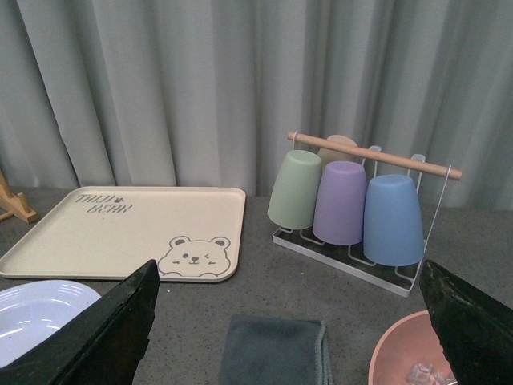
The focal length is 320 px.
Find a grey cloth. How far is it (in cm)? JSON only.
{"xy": [276, 351], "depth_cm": 36.4}
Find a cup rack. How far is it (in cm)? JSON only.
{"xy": [375, 151], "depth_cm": 45.2}
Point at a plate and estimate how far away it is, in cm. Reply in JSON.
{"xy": [36, 314], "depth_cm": 41.8}
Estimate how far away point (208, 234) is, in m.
0.569
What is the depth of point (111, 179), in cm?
72.1
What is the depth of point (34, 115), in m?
0.636
